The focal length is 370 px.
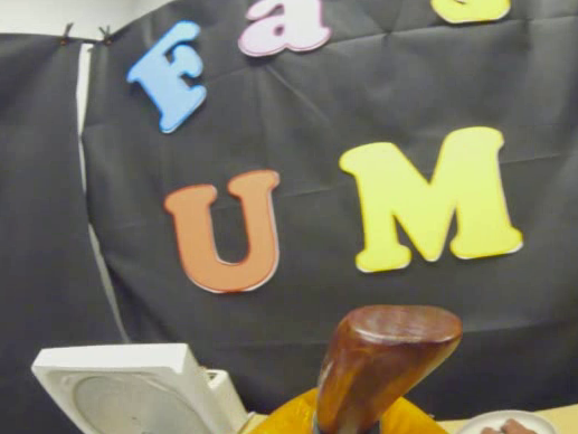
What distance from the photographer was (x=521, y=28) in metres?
0.629

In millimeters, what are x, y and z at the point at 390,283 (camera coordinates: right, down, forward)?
(218, 162, 739)

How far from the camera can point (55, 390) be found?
325mm

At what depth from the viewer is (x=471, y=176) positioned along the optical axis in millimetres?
683

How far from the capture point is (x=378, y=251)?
2.489 ft

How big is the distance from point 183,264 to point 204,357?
0.294 m

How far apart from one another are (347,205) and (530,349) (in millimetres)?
555

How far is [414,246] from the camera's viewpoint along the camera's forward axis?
0.729 metres

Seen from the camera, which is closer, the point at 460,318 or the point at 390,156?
the point at 460,318

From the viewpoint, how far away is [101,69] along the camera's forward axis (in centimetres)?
102.2

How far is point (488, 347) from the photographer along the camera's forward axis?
632mm

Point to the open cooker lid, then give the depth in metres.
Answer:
(131, 408), 0.340 metres

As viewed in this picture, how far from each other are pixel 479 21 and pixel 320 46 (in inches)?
16.11

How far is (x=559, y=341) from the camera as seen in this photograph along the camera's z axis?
56.8cm

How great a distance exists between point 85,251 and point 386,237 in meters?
0.747

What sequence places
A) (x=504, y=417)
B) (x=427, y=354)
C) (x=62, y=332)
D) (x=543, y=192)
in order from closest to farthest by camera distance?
(x=427, y=354) < (x=504, y=417) < (x=543, y=192) < (x=62, y=332)

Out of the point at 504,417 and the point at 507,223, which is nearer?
the point at 504,417

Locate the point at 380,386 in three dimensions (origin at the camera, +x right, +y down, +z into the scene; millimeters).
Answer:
(22, 49, 80)
